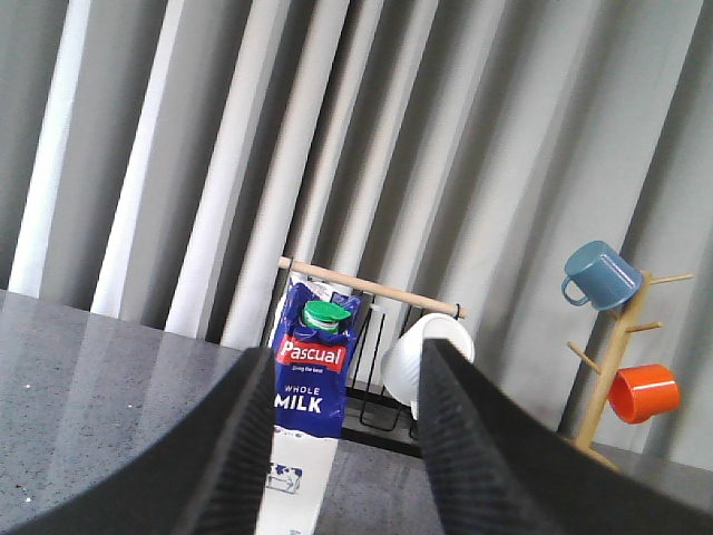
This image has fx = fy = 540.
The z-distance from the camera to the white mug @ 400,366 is 64.0 cm.
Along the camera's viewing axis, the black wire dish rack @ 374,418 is 70.5 cm out.
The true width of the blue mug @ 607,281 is 9.2 cm.
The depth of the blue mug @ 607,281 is 73.6 cm.
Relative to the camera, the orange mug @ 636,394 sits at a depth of 74.1 cm.
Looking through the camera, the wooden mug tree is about 75.3 cm away.
